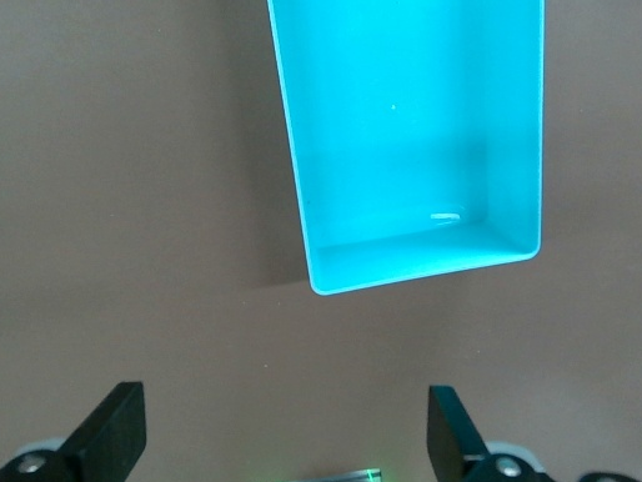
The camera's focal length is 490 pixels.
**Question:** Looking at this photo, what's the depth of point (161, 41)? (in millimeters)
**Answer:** 480

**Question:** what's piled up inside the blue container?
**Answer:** nothing, it looks empty

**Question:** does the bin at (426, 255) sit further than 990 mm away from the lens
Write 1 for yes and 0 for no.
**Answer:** 0

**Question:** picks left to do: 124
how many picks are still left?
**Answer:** 124 picks

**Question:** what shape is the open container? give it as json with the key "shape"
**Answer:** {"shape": "rectangular"}

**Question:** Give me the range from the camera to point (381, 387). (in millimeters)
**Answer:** 657

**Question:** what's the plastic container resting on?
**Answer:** the container is on a plain brownish-grey surface.

